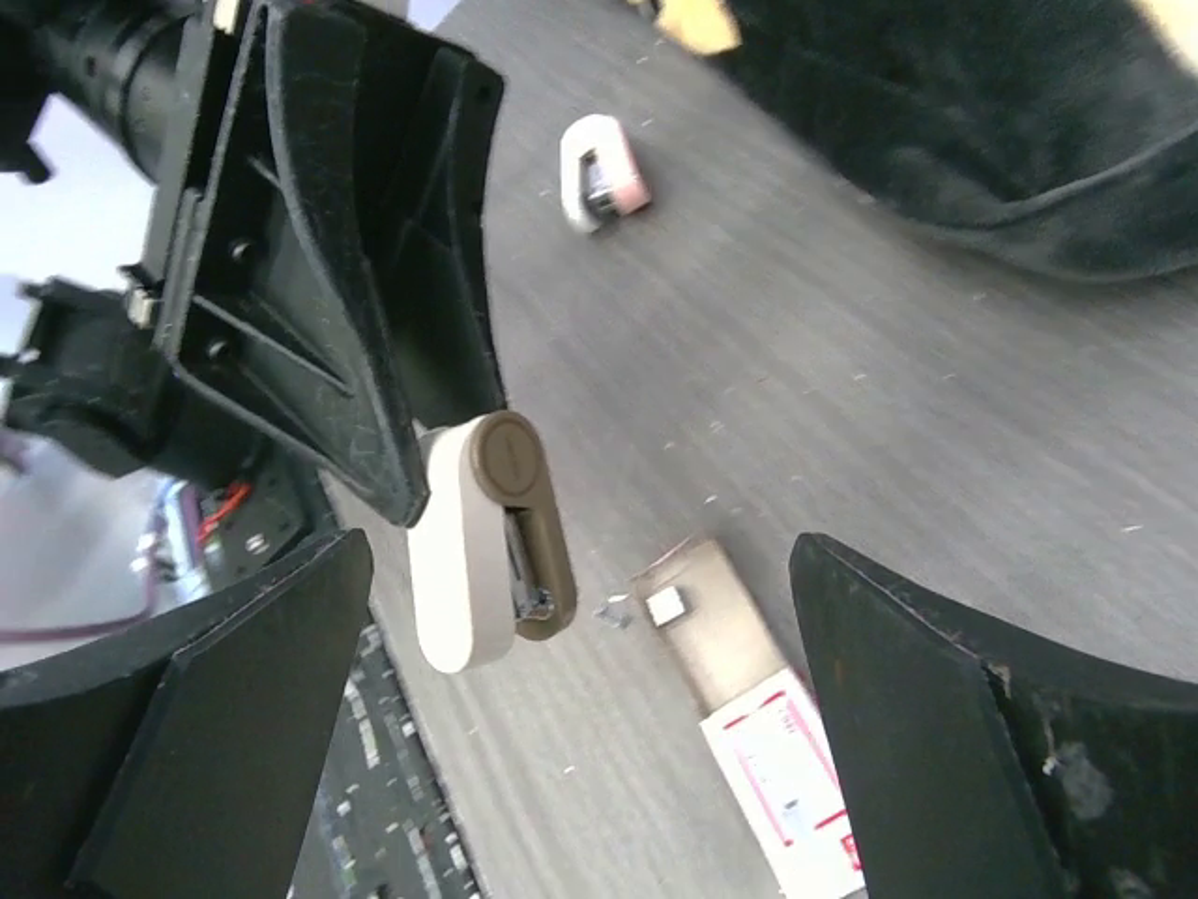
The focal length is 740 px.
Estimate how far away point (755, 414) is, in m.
0.316
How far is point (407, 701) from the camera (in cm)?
35.6
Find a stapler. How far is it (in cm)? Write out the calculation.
Location: (493, 575)
Edge pixels: (453, 427), (506, 652)
Apparent size = √((506 - 453)² + (652 - 427)²) = 231 px
Physical size ≈ 6.0 cm
Depth = focal length × physical size / apparent size = 740 × 6.0 / 231 = 19.2 cm
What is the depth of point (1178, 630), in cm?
21.5
